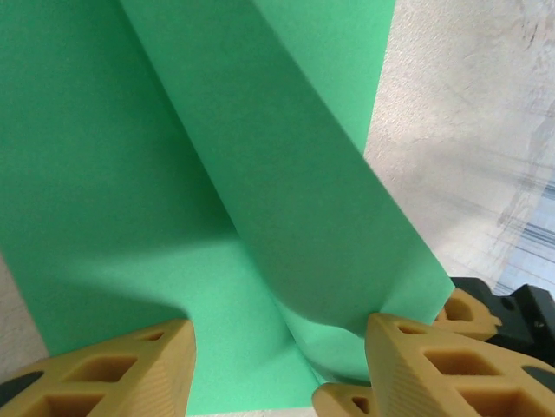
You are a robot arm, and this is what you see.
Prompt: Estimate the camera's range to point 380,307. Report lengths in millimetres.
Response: The camera is 95mm from point 380,307.

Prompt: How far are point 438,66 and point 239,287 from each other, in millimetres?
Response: Estimated: 113mm.

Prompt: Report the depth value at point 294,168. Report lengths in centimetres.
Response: 7.6cm from the camera.

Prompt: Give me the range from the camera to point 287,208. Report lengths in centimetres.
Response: It's roughly 7.9cm from the lens.

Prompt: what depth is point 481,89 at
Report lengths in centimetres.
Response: Point 481,89 sits about 17.2cm away.

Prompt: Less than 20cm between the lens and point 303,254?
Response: Yes.

